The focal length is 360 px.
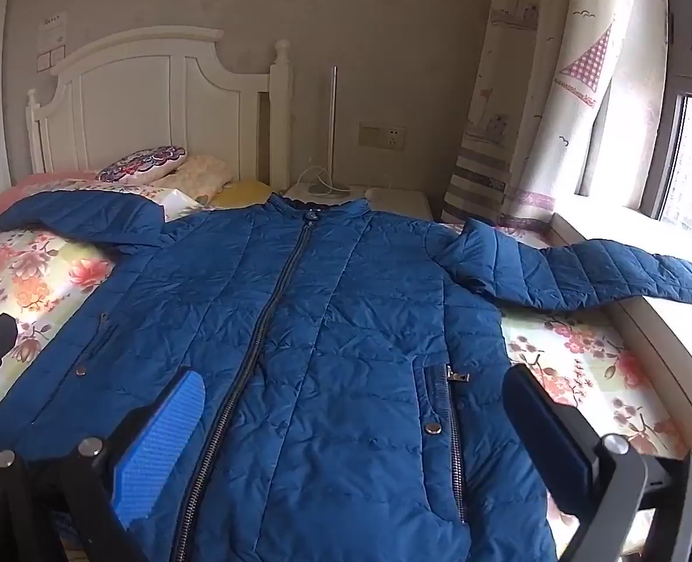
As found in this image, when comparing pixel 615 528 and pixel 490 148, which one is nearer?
pixel 615 528

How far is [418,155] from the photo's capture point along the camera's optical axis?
133.6 cm

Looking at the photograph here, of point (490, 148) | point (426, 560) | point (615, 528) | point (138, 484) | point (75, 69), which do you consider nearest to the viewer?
point (615, 528)

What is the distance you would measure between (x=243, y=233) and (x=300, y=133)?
2.898 ft

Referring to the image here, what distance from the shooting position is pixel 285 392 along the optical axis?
0.998 ft

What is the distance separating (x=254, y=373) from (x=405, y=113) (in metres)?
1.220

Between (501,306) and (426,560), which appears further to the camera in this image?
(501,306)

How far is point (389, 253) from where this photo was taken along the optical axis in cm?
55.2

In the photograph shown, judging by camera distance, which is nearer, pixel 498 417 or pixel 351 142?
pixel 498 417

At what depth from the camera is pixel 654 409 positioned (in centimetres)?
28.3

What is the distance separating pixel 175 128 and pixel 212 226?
1022 mm

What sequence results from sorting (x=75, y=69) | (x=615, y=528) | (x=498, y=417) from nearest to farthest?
1. (x=615, y=528)
2. (x=498, y=417)
3. (x=75, y=69)

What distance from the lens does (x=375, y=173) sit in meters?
1.386

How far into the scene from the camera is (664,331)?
12.16 inches

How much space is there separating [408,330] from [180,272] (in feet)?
1.087

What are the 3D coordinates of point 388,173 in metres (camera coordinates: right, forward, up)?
(0.168, 1.382, 0.425)

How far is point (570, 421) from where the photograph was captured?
0.074 m

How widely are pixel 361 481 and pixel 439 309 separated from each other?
0.805 ft

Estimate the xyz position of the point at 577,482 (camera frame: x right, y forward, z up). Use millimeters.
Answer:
(52, 61, -47)

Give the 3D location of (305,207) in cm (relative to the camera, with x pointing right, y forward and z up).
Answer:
(-8.0, 70.7, 14.5)

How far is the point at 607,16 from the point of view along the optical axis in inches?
15.42

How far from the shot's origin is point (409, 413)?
0.293 metres

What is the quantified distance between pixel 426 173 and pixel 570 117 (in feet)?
2.804
